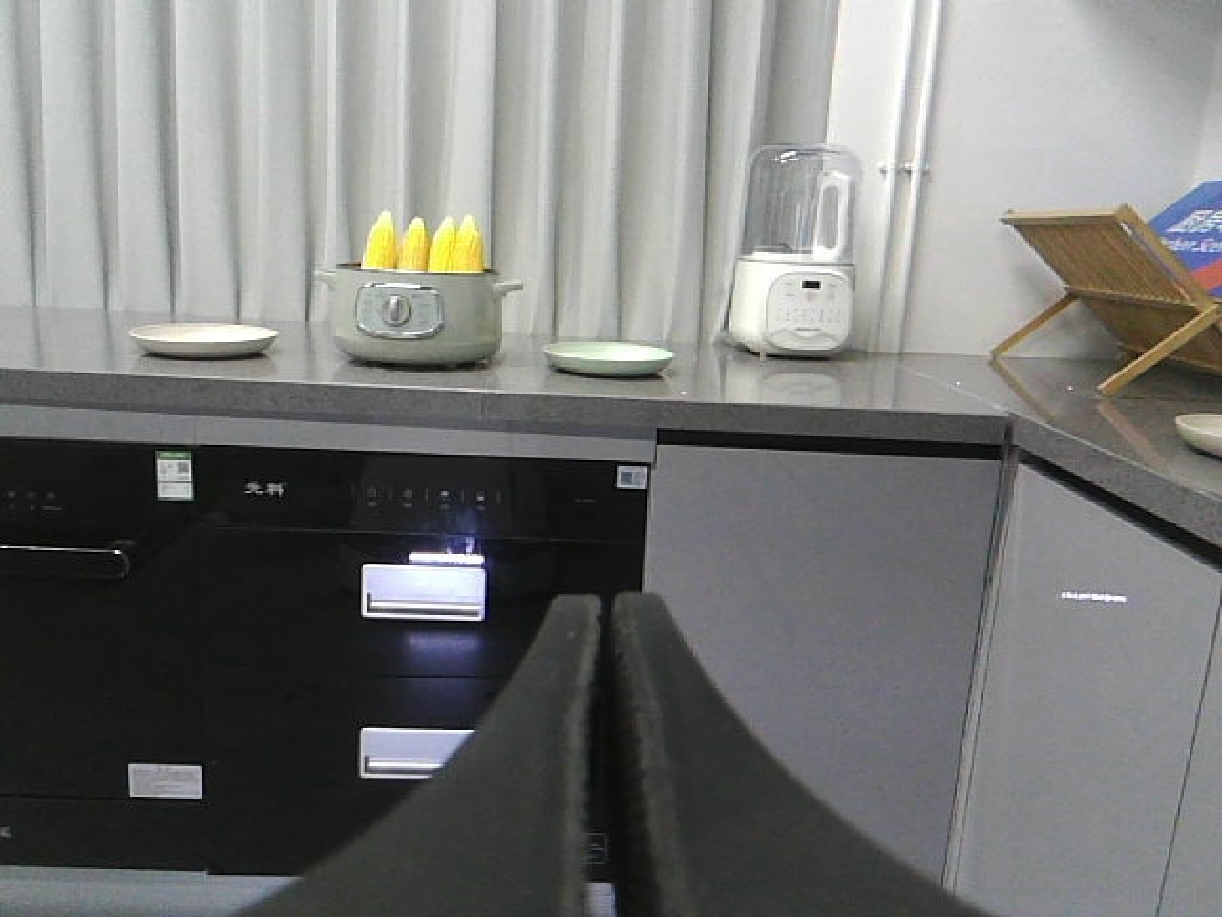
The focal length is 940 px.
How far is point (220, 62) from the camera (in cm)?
172.6
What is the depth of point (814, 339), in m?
1.628
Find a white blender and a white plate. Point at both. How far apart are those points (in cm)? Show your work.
White blender: at (791, 300), depth: about 161.0 cm
White plate: at (638, 363), depth: about 133.1 cm
Offset across the image: about 29.7 cm
Depth offset = 161.0 - 133.1 = 27.9 cm
Straight-line distance = sqrt(offset across the image^2 + depth offset^2) = sqrt(29.7^2 + 27.9^2) = 40.7 cm
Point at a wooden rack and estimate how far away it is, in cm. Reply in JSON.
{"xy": [1114, 266], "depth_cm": 150.8}
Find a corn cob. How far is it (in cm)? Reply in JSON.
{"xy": [379, 256], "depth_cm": 141.4}
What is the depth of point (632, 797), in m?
0.082
